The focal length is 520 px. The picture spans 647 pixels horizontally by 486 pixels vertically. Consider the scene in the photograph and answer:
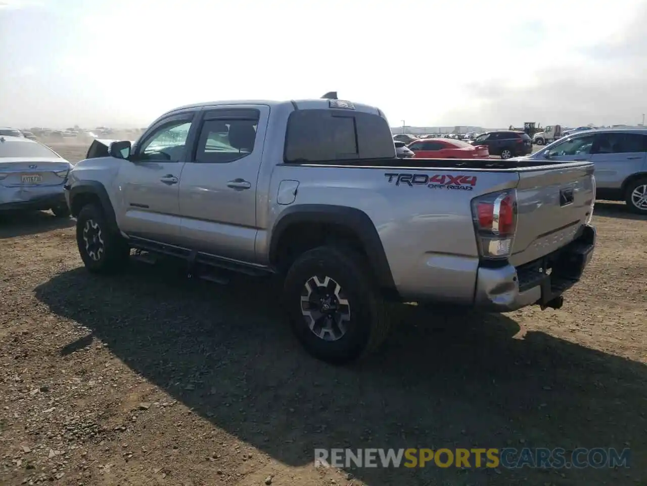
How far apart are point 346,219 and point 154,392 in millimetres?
1797

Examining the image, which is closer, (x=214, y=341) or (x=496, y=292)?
(x=496, y=292)

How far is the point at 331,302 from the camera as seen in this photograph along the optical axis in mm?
3834

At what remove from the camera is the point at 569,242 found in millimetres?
4043

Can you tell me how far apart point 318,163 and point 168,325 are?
6.58ft

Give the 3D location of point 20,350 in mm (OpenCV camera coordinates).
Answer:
(-2492, 885, 4250)

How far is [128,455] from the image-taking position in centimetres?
293

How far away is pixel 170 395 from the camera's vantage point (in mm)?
3555

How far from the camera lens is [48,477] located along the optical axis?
277 cm

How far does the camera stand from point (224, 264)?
4688mm

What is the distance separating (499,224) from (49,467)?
2894 millimetres

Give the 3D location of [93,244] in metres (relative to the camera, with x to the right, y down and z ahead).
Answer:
(-2.73, 0.02, 6.14)

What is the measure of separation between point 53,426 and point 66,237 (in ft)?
19.5

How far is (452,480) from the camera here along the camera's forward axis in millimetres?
2703

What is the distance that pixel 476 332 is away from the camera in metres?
4.55

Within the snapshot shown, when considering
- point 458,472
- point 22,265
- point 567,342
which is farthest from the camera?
point 22,265

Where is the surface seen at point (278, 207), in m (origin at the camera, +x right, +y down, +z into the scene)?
(-0.36, -0.28, 4.11)

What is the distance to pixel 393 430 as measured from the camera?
10.3 feet

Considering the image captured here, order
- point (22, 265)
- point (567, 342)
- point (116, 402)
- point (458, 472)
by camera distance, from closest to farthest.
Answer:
1. point (458, 472)
2. point (116, 402)
3. point (567, 342)
4. point (22, 265)

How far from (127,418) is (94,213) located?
337 cm

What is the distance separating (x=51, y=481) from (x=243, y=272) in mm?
2175

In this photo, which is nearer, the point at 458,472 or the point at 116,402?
the point at 458,472

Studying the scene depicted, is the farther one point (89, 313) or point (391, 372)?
point (89, 313)
